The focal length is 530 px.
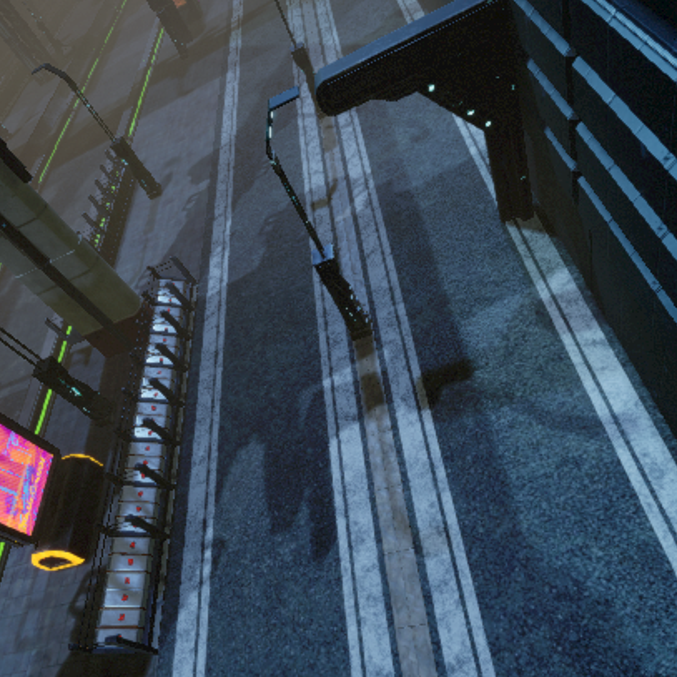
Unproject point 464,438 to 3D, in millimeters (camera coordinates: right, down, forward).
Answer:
(2383, 1945, 10180)

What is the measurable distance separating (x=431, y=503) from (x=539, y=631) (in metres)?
2.63

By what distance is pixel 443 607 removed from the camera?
27.6ft

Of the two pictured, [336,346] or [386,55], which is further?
[336,346]

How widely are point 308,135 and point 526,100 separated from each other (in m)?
10.9

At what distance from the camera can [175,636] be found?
9.70m

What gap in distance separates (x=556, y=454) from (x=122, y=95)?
37.5 meters

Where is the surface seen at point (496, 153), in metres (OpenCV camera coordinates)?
(3.38, -3.93, 12.14)

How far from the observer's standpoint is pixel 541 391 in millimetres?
10229

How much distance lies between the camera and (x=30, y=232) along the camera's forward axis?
42.1 ft

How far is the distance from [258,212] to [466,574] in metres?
13.5

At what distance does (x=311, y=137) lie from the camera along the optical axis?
65.6 feet

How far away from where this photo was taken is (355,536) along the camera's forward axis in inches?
382

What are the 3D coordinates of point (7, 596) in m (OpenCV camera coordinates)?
(-7.95, 6.20, 11.85)

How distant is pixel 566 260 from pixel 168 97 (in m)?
24.7

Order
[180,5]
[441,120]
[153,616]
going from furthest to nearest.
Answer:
1. [180,5]
2. [441,120]
3. [153,616]

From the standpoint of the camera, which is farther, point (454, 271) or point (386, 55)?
point (454, 271)

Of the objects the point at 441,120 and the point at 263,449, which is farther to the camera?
the point at 441,120

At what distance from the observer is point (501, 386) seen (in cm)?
1061

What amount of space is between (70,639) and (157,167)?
19542 mm

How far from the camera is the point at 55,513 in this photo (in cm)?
1160

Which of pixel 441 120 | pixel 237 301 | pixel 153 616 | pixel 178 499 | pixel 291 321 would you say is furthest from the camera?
pixel 441 120

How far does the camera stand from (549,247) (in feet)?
40.8
